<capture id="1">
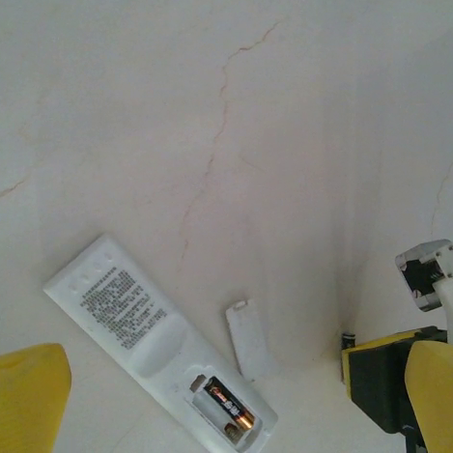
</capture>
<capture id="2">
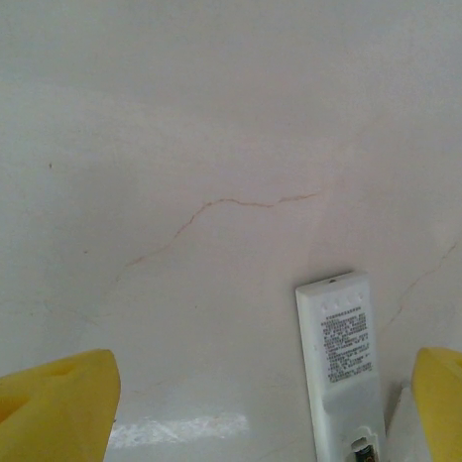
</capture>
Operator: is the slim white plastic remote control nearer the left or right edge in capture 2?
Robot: right
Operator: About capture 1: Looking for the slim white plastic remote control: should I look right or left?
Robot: left
